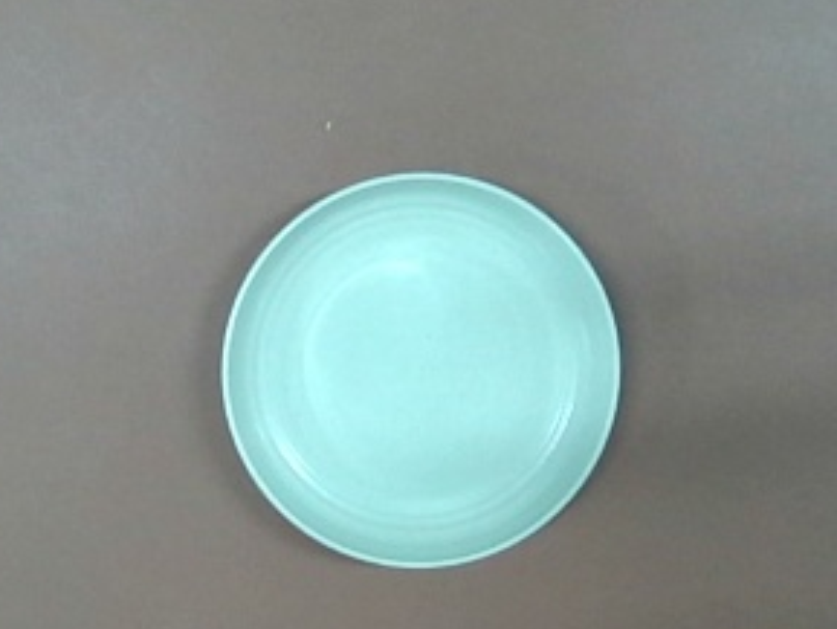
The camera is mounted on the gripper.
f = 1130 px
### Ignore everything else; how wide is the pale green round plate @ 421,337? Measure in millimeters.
Something like 183 millimeters.

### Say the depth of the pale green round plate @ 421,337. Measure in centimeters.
That's 53.4 centimeters.

